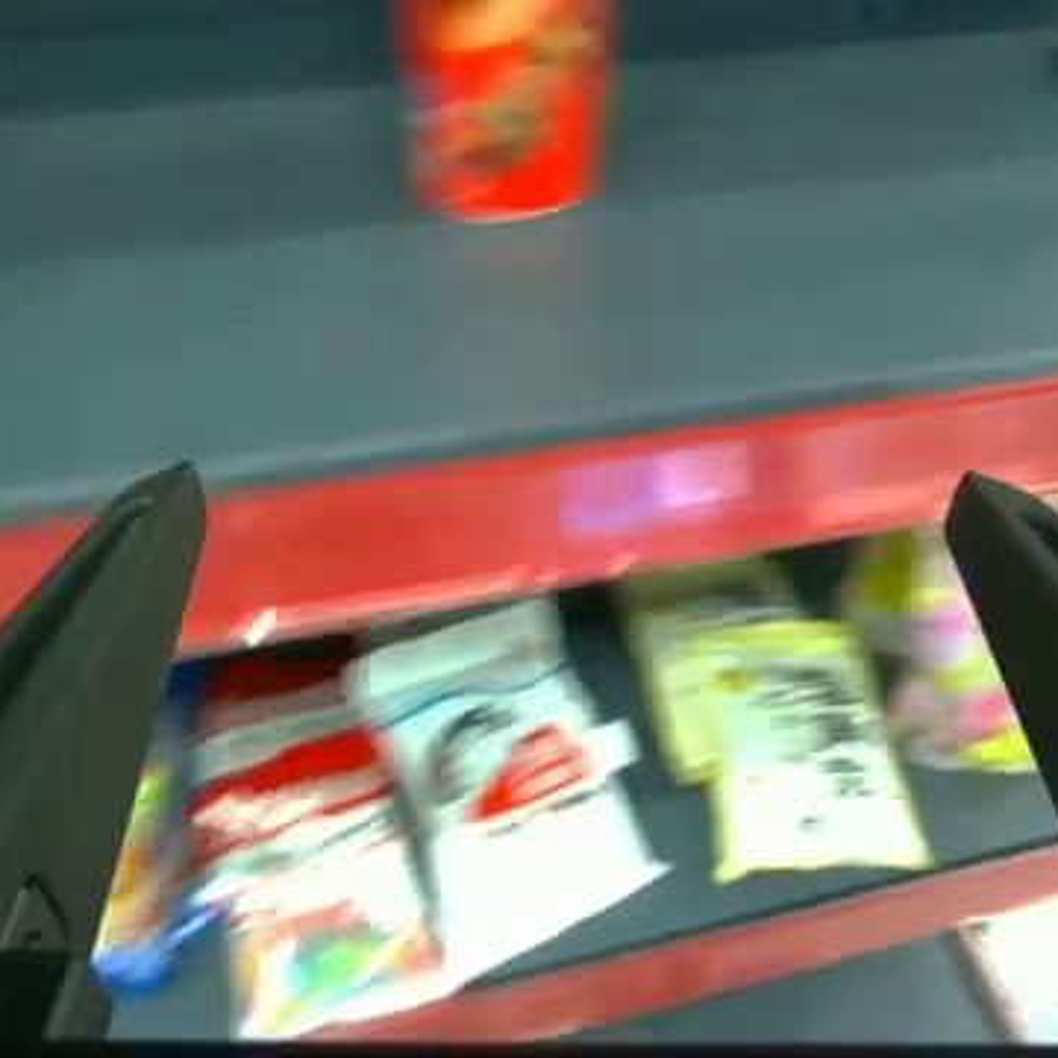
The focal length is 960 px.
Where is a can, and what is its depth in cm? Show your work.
Pixel: (506, 57)
Endpoints: (415, 110), (603, 110)
Span in pixels = 603 - 415 = 188 px
True span: about 7.2 cm
Distance from the camera = focal length * true span / span in pixels = 960 * 7.2 / 188 = 36.8 cm
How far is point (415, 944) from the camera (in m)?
0.579
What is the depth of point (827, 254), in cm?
35.4
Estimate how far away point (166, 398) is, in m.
0.296
